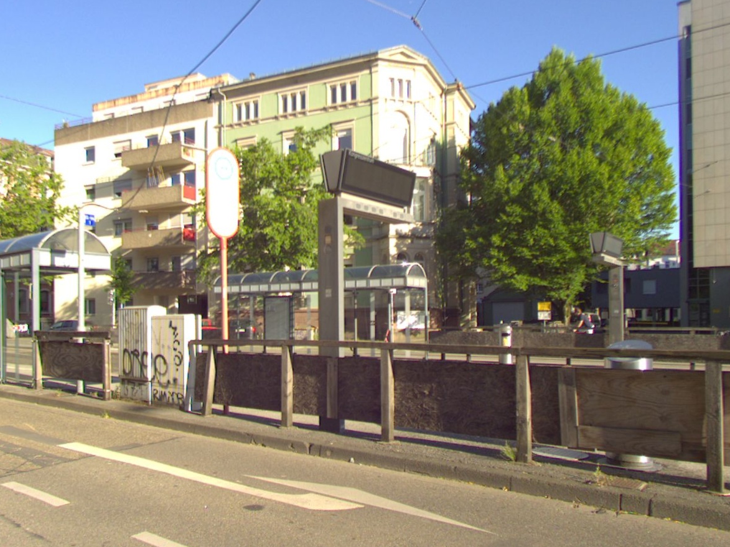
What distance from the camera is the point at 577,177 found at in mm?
29535

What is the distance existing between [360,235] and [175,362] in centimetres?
2823

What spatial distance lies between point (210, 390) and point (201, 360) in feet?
1.99

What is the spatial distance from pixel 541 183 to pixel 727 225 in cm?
1257

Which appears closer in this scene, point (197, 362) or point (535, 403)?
point (535, 403)

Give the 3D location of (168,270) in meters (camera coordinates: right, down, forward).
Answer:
(-13.47, -0.25, 41.26)

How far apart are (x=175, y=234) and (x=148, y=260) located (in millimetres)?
4214

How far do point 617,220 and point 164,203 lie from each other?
1044 inches

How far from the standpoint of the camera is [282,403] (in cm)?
737

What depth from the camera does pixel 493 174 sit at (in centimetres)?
3125

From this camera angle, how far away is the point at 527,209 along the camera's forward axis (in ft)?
121

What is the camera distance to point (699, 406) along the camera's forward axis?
499 cm

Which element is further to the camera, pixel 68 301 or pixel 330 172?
pixel 68 301

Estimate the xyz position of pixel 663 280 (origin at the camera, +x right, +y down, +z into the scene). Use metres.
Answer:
(30.09, 0.83, 67.83)

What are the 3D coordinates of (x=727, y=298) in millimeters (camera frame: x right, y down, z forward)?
(19072, 1344, 35725)

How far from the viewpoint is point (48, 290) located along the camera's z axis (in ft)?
189

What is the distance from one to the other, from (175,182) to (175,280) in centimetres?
754

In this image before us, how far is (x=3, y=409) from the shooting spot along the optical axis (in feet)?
30.3

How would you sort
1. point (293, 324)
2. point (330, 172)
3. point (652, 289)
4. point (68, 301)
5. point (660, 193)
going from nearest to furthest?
point (330, 172)
point (293, 324)
point (660, 193)
point (68, 301)
point (652, 289)

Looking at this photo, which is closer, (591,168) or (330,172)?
(330,172)

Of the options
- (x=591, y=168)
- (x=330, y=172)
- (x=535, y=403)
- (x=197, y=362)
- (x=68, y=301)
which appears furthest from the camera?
(x=68, y=301)

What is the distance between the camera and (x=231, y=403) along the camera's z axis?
25.8ft

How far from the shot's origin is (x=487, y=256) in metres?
34.7
